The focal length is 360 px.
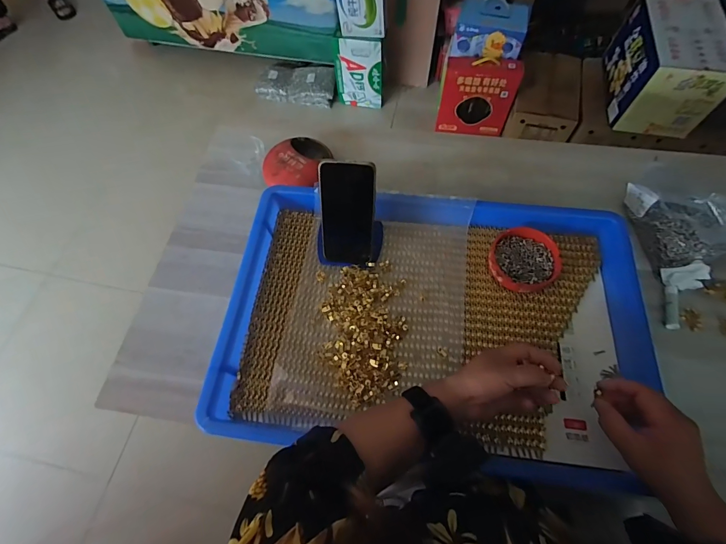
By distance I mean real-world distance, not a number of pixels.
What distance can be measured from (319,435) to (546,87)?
173.2 cm

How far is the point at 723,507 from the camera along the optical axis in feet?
1.111

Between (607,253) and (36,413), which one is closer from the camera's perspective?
(607,253)

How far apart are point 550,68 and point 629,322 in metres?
1.484

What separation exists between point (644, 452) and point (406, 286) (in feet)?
1.091

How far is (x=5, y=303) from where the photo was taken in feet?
4.602

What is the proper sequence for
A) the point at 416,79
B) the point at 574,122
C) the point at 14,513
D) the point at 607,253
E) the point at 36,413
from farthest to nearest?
the point at 416,79 > the point at 574,122 > the point at 36,413 > the point at 14,513 > the point at 607,253

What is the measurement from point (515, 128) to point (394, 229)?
1.252 m

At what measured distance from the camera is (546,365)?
427 mm

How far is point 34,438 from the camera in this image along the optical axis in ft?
3.983

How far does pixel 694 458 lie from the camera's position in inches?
13.96

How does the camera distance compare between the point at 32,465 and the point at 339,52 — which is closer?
the point at 32,465

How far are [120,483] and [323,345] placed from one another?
1.128 m

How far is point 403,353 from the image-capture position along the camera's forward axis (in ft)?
1.669

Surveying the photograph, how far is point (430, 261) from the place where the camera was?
1.861ft

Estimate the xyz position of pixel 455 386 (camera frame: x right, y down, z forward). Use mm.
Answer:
(103, 128, 399)

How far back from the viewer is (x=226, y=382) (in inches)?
18.82

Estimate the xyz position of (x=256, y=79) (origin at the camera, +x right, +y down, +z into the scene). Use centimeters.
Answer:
(-54.3, -98.3, 182.6)

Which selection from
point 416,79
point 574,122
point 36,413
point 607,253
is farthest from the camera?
point 416,79

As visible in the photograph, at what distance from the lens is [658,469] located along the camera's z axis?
0.361m

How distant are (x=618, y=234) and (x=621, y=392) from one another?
25.0 centimetres

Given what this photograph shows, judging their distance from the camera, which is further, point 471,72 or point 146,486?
point 471,72

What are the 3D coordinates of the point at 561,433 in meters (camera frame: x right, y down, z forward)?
(0.254, 0.207, 0.459)
